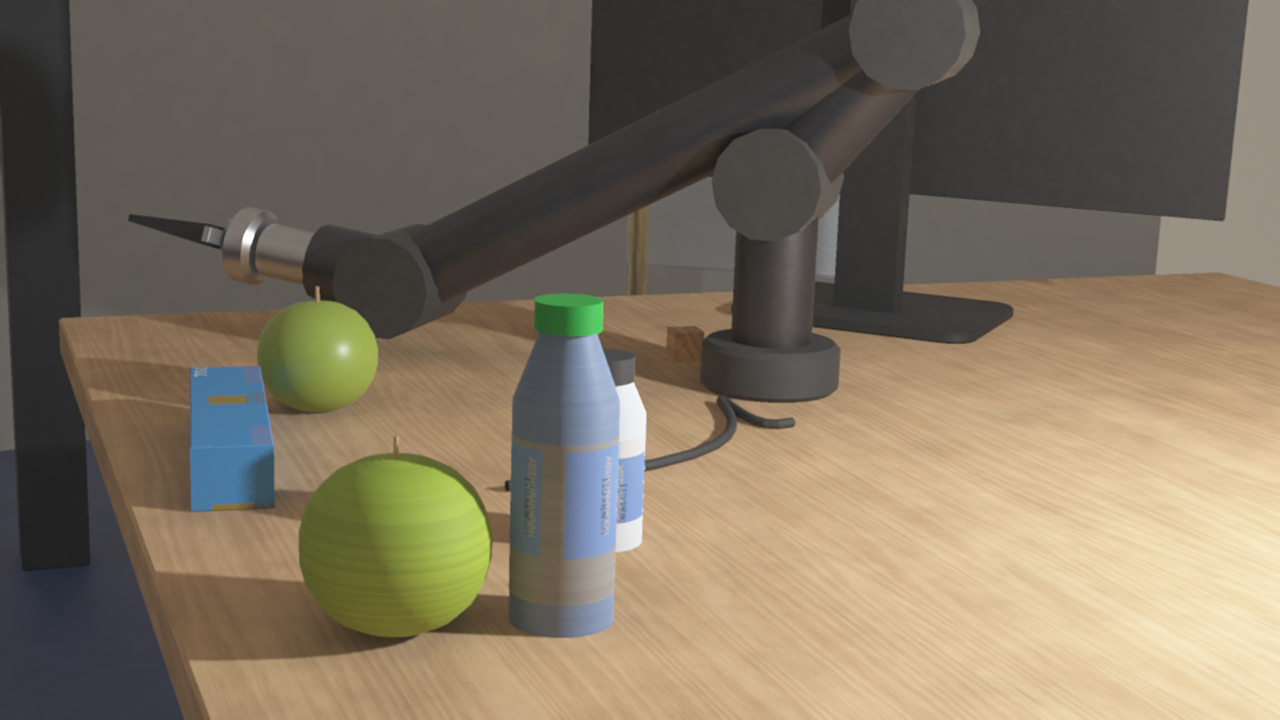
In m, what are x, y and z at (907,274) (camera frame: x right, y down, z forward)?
(0.848, -0.271, 5.431)

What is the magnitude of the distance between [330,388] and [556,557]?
38.9 cm

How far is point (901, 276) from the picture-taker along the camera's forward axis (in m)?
1.49

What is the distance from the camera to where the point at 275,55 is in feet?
13.46

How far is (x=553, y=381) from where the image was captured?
2.411ft

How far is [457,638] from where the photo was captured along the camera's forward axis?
75.0 centimetres

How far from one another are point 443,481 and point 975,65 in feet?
2.78

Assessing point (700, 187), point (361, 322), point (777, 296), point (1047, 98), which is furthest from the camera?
point (700, 187)

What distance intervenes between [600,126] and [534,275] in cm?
305.0

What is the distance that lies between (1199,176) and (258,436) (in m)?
0.81

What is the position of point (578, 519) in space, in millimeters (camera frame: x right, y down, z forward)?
(-27, 69, 744)

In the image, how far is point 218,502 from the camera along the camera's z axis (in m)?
0.91

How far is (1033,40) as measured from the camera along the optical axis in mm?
1412

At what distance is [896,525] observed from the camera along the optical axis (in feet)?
3.05

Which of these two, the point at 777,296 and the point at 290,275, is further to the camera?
the point at 290,275

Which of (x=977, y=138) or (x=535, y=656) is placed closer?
(x=535, y=656)

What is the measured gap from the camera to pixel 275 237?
1.31 m
